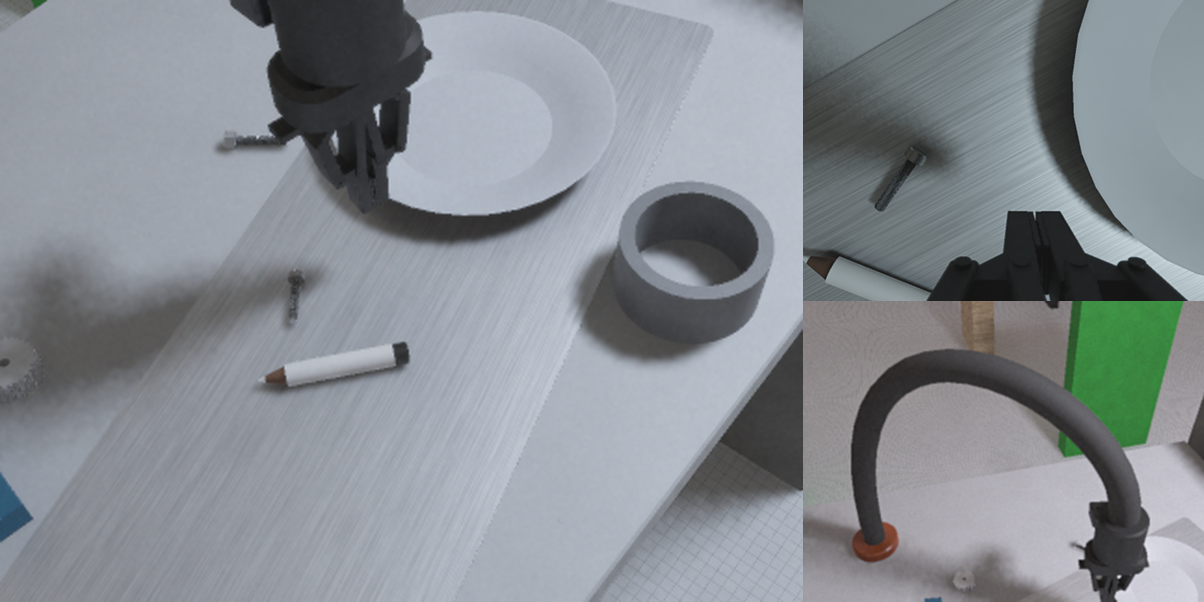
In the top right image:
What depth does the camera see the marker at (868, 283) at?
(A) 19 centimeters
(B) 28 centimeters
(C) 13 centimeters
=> A
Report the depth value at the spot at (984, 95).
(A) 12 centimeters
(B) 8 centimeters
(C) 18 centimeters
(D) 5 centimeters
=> C
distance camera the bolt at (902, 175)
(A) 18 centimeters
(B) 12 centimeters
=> A
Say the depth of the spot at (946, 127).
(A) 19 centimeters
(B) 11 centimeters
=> A
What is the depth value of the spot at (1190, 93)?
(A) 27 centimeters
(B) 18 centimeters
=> B
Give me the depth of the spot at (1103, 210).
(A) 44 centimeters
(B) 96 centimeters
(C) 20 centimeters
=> C
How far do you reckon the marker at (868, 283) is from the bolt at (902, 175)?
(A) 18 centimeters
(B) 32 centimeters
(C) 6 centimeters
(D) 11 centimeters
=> C
